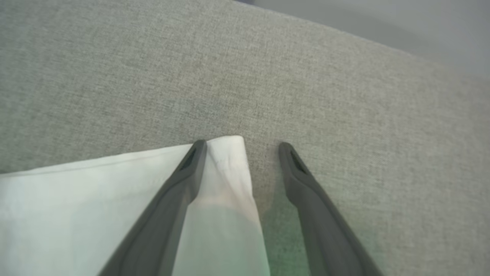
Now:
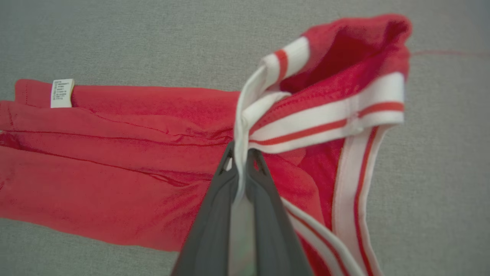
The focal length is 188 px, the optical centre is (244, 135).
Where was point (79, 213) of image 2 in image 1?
out of view
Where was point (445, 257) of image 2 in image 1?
out of view
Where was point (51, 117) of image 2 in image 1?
out of view
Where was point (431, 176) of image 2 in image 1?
out of view
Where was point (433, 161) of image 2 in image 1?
out of view
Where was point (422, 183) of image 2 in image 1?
out of view
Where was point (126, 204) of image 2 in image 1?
out of view
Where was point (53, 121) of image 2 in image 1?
out of view
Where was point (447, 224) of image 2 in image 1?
out of view
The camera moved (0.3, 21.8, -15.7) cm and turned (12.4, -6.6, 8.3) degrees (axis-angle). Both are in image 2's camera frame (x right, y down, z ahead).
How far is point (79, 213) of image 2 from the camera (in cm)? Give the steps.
Match in image 1: out of view, so can't triangulate
Estimated depth ~ 16.7 cm
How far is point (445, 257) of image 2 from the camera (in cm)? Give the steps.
Match in image 1: out of view, so can't triangulate
Estimated depth ~ 16.0 cm
